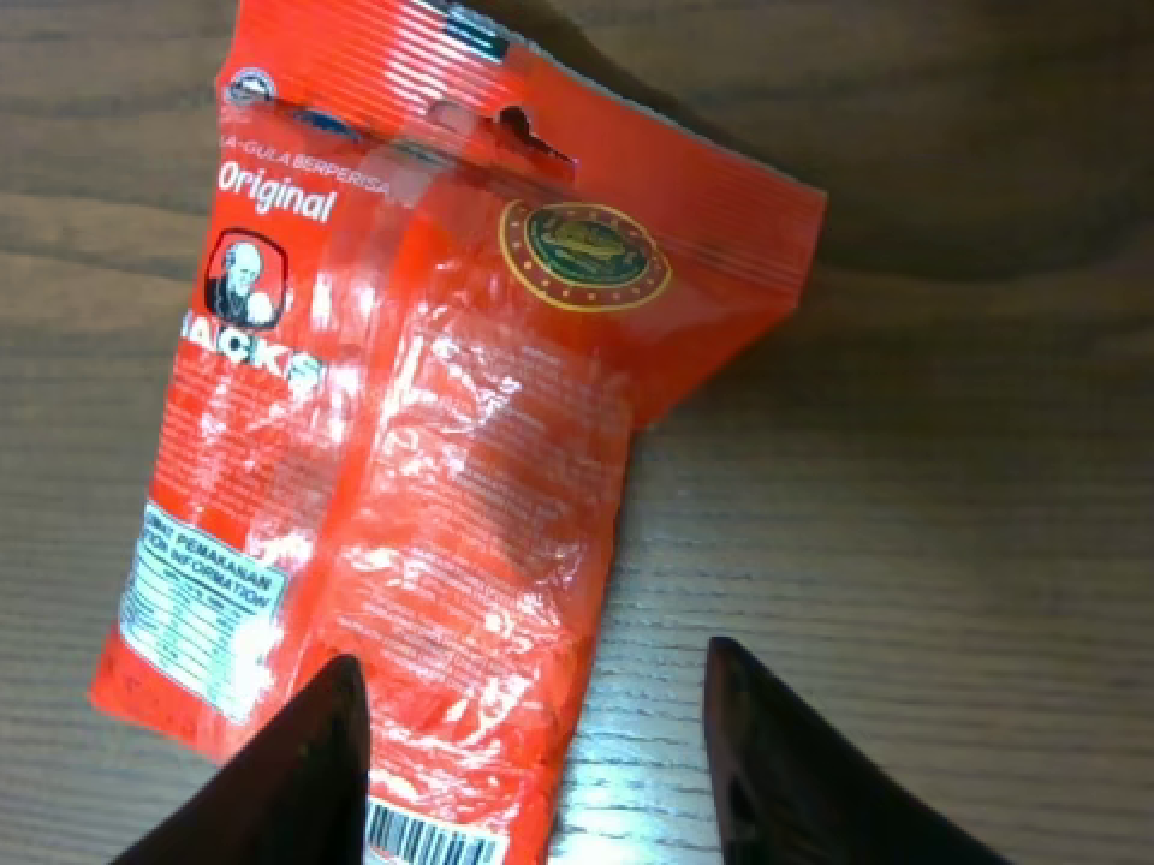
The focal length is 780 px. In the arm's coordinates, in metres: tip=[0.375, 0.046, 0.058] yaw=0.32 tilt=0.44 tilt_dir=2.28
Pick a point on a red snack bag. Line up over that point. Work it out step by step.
Red snack bag: pixel (479, 291)
Where the gripper would land: (552, 638)
Gap right in the picture ≈ -0.011 m
Gap up in the picture ≈ 0.056 m
Picture right, in the arm's axes = (cos(yaw), sin(yaw)) = (cos(0.32), sin(0.32)) = (0.949, 0.315)
Picture up, in the arm's axes = (-sin(yaw), cos(yaw)) = (-0.315, 0.949)
Move = gap right · picture right + gap up · picture up = -0.011 · (0.949, 0.315) + 0.056 · (-0.315, 0.949) = (-0.028, 0.050) m
Target = tip + move = (0.375, 0.046) + (-0.028, 0.050) = (0.347, 0.096) m
Length of the move = √((-0.028)² + 0.050²) = 0.057 m
Lined up to begin with (within 0.02 m)? 0.057 ≥ 0.02, so no
